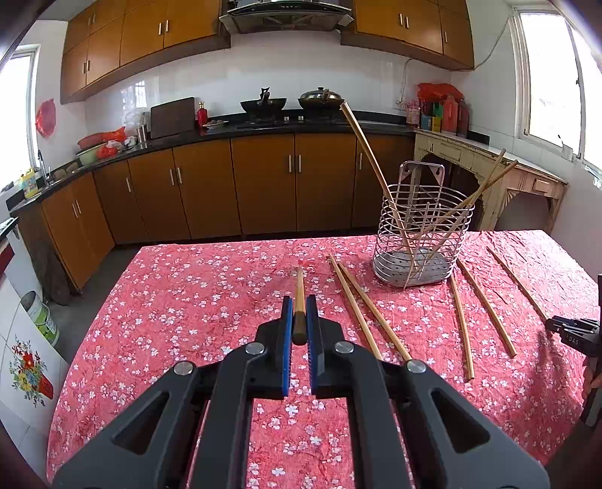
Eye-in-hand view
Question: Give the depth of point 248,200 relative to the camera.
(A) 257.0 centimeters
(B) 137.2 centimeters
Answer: B

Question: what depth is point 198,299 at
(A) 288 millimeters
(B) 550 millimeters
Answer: A

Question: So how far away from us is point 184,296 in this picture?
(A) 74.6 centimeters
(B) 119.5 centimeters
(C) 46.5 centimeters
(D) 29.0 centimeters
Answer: D

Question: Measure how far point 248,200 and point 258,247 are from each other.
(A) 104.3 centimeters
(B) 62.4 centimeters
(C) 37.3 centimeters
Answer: A

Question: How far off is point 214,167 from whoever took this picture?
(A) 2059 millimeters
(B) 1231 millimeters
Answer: B

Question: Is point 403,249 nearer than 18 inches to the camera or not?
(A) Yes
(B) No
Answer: A

